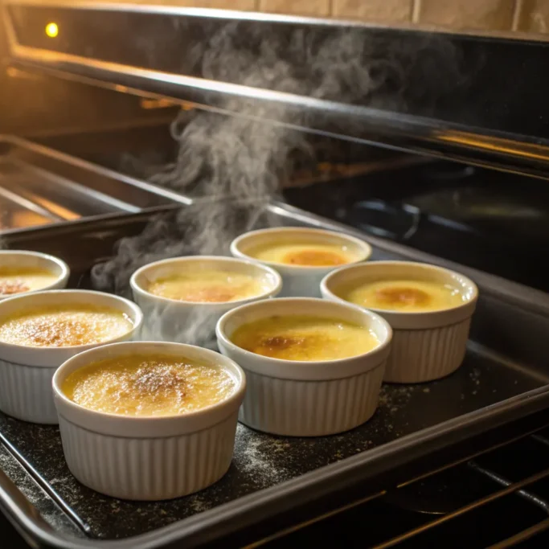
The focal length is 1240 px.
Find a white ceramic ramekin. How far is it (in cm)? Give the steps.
Pixel: (148, 439)
Edge pixels: (62, 436), (235, 434)
Size in pixels = √((235 − 62)² + (436 − 434)²) = 173 px
Actual size ≈ 8.0 cm
Depth = focal length × actual size / size in pixels = 1240 × 8.0 / 173 = 57.3 cm
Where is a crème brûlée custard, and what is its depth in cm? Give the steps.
Pixel: (149, 385)
Edge pixels: (61, 387), (235, 382)
Size in pixels = √((235 − 61)² + (387 − 382)²) = 174 px
Actual size ≈ 8.6 cm
Depth = focal length × actual size / size in pixels = 1240 × 8.6 / 174 = 61.3 cm
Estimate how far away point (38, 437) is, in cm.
63.0
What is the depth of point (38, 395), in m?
0.637
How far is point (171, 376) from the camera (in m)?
0.624
